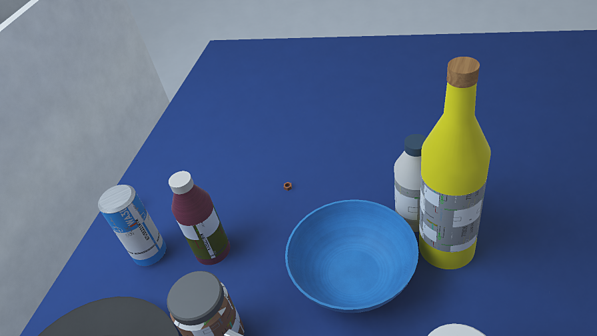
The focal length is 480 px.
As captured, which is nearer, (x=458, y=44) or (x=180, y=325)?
(x=180, y=325)

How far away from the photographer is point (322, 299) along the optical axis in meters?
0.64

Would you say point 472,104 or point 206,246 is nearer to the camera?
point 472,104

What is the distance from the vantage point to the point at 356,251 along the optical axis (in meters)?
0.70

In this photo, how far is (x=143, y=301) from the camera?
2.227 ft

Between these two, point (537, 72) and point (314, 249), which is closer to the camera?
point (314, 249)

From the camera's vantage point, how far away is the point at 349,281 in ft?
2.19

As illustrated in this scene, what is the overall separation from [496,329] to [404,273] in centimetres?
12.7

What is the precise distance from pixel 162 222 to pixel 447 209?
46.6 cm

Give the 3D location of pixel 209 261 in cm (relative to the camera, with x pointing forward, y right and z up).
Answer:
(72.0, -13.2, -13.8)

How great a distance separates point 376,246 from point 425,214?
4.27 inches

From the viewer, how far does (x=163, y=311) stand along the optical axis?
66.2 centimetres

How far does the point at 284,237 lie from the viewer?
2.435 ft

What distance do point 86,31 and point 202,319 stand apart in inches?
31.65

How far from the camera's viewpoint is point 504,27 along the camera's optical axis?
232.3cm

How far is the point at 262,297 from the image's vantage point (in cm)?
67.4

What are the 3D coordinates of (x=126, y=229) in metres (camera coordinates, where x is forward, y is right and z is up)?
(0.678, -0.240, -0.085)
